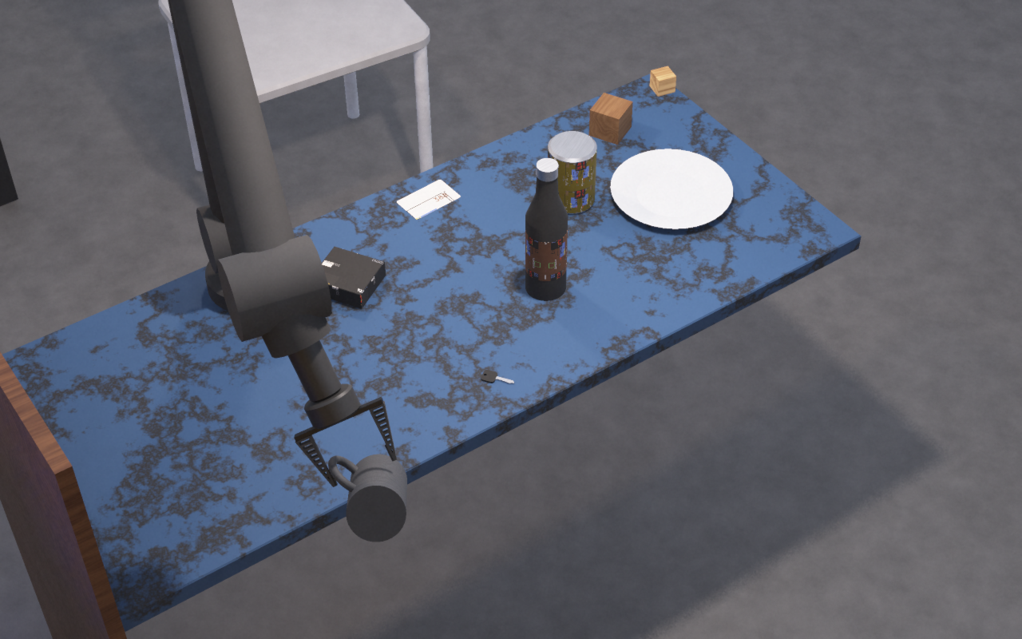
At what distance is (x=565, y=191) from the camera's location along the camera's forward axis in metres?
2.40

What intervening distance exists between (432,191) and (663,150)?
1.226 feet

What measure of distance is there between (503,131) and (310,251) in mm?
1944

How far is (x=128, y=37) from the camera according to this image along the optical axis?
3928 millimetres

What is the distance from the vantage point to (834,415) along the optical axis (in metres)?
3.04

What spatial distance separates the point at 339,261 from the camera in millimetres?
2323

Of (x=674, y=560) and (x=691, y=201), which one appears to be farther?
(x=674, y=560)

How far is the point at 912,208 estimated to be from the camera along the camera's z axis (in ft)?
11.35

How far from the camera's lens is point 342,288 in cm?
228.3

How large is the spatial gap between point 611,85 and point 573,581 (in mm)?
1437

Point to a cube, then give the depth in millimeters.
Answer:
(610, 118), 2527 millimeters

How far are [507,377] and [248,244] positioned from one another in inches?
21.34

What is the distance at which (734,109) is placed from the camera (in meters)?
3.71

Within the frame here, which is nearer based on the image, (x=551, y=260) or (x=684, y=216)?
(x=551, y=260)

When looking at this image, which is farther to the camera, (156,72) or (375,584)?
(156,72)

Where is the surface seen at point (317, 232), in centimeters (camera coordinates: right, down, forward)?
(-29.5, -13.2, 241.1)

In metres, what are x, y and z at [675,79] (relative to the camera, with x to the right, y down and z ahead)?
(0.273, -0.399, 2.634)

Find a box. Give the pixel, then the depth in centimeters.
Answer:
[352,276], 230.0 centimeters

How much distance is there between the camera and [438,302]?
2304 millimetres
